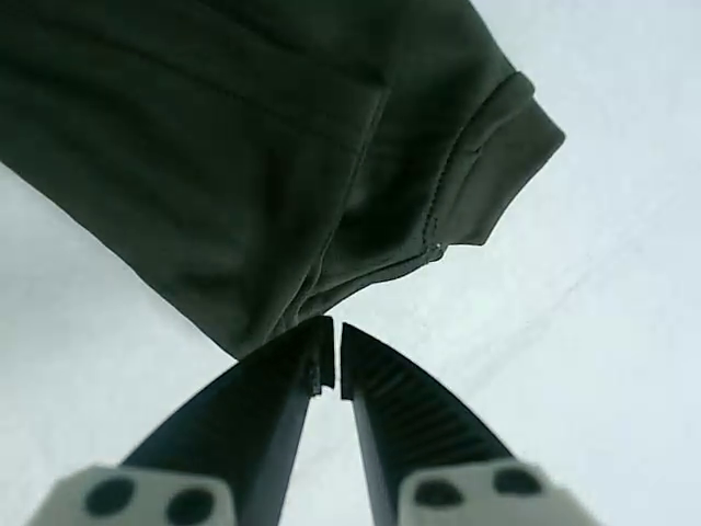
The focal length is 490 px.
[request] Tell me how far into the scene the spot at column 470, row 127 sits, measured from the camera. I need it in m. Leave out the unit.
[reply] 0.17
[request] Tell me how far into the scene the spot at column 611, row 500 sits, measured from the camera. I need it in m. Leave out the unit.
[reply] 0.24
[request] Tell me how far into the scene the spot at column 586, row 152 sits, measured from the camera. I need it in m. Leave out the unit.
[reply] 0.19
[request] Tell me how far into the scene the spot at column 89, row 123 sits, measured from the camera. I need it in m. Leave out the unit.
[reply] 0.14
